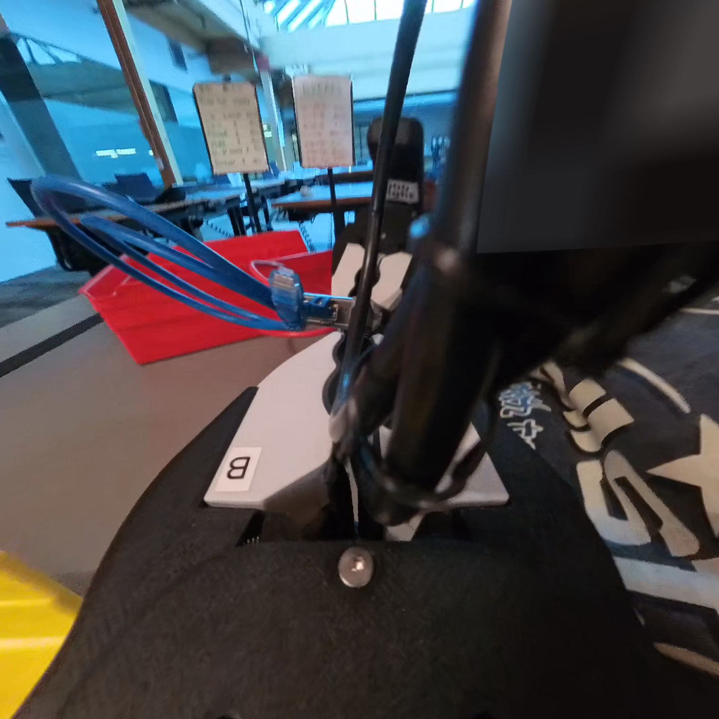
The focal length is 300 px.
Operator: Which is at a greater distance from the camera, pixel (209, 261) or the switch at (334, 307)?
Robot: The switch at (334, 307) is the more distant one.
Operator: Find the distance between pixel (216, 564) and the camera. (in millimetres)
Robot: Roughly 50 mm from the viewpoint.
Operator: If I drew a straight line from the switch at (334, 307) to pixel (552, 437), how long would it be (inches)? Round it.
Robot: Around 7 in, point to point.
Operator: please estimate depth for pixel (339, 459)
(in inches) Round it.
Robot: Its depth is about 3 in.
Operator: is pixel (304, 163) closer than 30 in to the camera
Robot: No.
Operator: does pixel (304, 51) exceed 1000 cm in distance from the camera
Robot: No.
